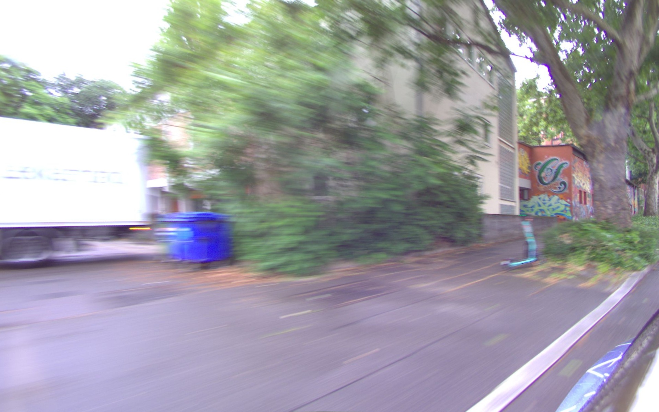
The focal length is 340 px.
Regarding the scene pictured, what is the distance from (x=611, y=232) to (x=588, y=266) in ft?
5.39

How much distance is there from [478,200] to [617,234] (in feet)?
23.0

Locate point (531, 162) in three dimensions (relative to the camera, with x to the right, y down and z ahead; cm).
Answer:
(1431, -261, 2367)

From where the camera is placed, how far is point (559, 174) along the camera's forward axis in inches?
895

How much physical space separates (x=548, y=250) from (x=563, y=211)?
55.3ft

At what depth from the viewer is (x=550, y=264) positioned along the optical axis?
26.2 ft

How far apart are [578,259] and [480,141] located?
8726 mm

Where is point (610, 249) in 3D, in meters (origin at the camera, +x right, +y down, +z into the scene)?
(6.58, 1.04, 7.87)

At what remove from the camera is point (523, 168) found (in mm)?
22625

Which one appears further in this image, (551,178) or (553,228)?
(551,178)

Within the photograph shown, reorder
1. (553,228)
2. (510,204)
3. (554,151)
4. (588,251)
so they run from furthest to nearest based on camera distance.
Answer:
(554,151) > (510,204) > (553,228) > (588,251)

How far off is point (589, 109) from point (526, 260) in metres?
5.53

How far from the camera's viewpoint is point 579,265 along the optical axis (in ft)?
25.0

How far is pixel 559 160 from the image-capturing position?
22.8 meters

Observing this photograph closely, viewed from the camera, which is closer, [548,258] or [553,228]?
[548,258]

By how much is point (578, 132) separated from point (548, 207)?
1536 centimetres

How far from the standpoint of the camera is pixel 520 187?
2094 cm

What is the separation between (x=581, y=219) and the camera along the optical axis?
10.2m

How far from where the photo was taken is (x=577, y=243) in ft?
27.1

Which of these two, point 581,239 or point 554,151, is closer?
point 581,239

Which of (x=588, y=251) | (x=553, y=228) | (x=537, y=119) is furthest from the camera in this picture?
(x=537, y=119)

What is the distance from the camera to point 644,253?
8.26m

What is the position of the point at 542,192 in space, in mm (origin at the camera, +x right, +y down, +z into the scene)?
(14992, -627, 23489)
